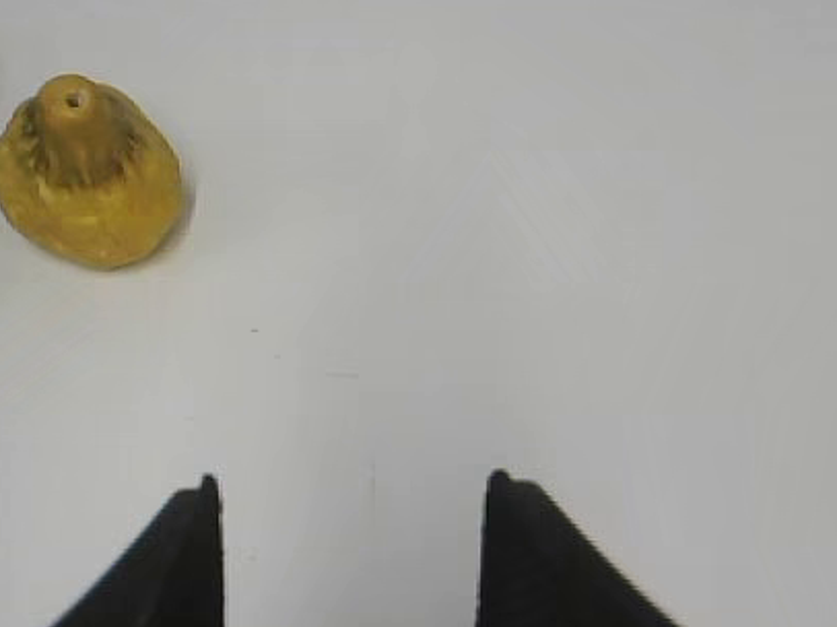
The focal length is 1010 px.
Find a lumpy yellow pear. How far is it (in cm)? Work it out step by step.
Location: (81, 166)
Edges: (43, 244), (136, 105)
Apparent size = √((136 − 43)² + (244 − 105)²) = 167 px
True size ≈ 6.5 cm
Depth = focal length × true size / apparent size = 1010 × 6.5 / 167 = 39.3 cm
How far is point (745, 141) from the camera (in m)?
0.48
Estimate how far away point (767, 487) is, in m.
0.38
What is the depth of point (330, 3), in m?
0.52
